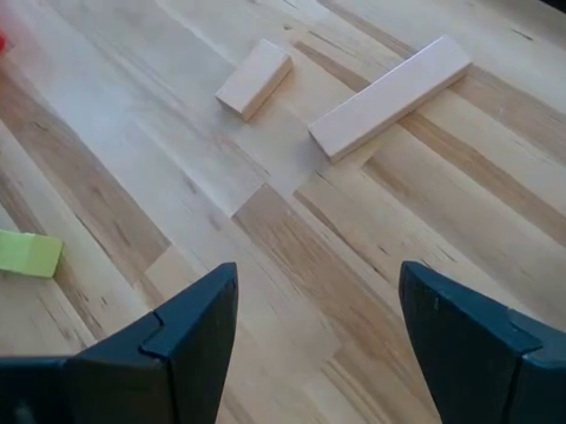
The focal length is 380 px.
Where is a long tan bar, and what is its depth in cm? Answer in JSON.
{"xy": [388, 97], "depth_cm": 27.0}
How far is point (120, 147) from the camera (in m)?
0.32
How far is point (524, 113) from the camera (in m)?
0.26
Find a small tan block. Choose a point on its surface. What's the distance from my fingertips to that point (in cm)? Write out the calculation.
Where the fingertips would meet: at (323, 277), depth ≈ 10.9 cm
Small tan block: at (254, 80), depth ≈ 29.3 cm
Forward = object depth − fingertip depth = 29.3 − 10.9 = 18.4 cm
Right of the fingertips ≈ -3.5 cm
Down from the fingertips ≈ -12.0 cm
Distance = √(forward² + right² + down²) = √(18.4² + (-3.5)² + (-12.0)²) = 22.2 cm
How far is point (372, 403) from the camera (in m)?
0.23
